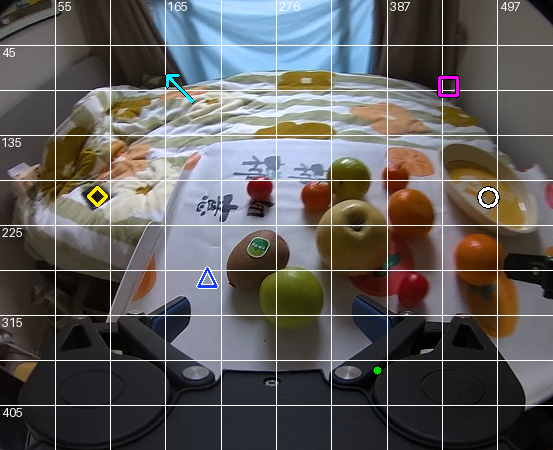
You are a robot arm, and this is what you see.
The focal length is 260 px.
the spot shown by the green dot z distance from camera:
6 centimeters
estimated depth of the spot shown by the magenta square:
105 centimeters
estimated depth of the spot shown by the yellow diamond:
67 centimeters
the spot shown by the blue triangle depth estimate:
26 centimeters
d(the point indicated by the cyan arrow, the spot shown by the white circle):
175 centimeters
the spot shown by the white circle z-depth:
29 centimeters
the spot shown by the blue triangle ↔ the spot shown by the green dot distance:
22 centimeters
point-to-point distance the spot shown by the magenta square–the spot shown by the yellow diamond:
181 centimeters
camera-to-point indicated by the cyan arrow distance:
132 centimeters
